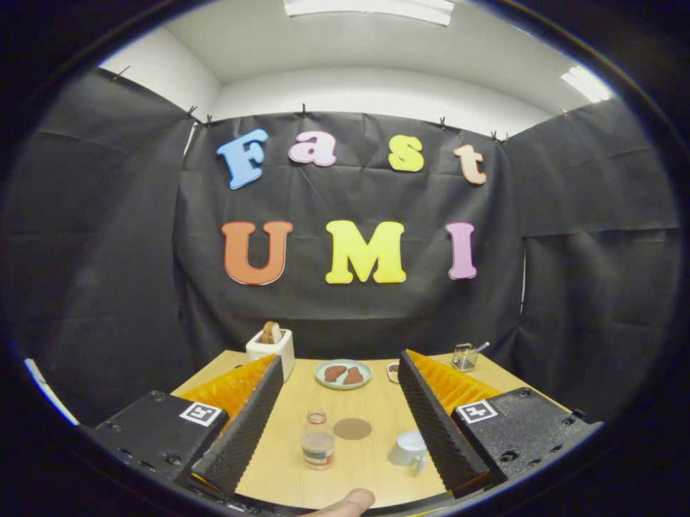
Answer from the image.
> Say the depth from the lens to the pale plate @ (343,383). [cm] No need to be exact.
67
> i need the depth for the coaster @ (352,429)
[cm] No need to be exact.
44
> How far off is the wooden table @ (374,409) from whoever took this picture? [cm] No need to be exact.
53
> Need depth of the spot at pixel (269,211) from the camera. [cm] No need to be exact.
100
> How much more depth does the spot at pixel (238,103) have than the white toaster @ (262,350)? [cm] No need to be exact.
47
